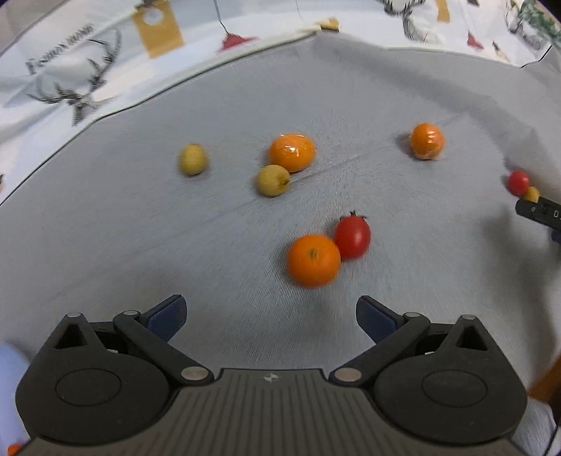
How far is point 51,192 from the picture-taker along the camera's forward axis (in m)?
0.23

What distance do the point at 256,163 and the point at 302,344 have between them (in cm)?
15.4

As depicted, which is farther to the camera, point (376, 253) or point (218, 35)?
point (218, 35)

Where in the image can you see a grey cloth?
[140,228]

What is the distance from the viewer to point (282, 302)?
18.0 centimetres

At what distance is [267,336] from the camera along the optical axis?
0.561 ft

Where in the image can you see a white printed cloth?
(70, 77)

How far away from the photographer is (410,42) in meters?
0.34

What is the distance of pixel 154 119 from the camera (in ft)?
0.84

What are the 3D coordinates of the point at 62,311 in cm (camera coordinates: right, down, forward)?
(-19.7, 7.1, 17.7)

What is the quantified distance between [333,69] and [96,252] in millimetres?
332

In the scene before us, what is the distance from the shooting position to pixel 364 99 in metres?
0.25

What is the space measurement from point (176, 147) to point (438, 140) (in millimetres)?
261

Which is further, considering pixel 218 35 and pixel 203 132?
pixel 218 35

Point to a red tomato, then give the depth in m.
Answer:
(352, 237), 0.177 m

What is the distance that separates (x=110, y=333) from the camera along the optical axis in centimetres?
7.8

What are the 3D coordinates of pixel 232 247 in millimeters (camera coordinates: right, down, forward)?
(-31, 9, 197)

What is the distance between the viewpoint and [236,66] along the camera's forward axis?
281 mm

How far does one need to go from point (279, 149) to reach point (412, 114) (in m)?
0.17

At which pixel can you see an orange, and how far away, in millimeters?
(313, 260), 167 millimeters

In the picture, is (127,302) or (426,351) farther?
(127,302)
